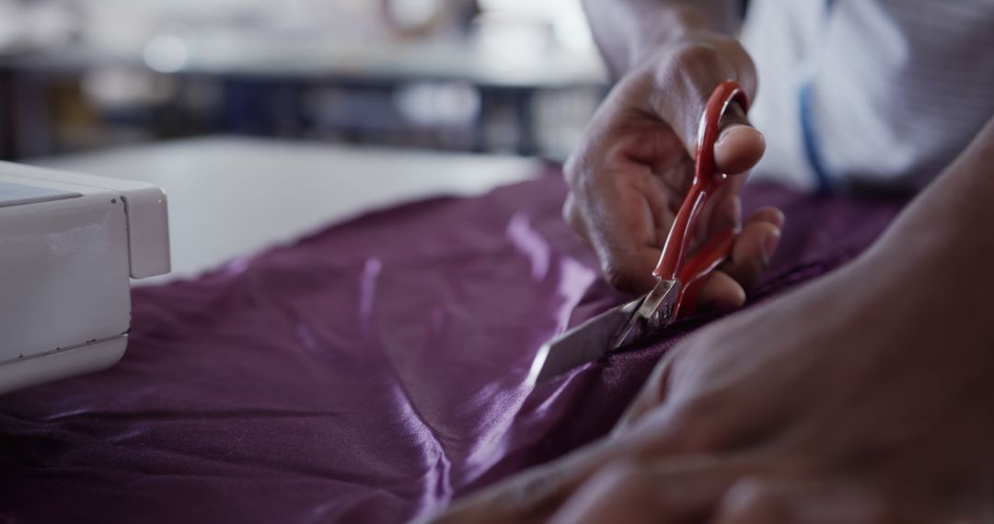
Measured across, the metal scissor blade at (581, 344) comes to 2.0 cm.
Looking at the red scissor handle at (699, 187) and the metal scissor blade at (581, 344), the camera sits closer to the metal scissor blade.
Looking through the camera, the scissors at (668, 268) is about 83.8 cm away.
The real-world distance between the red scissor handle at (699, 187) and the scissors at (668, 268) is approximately 6.4 cm.
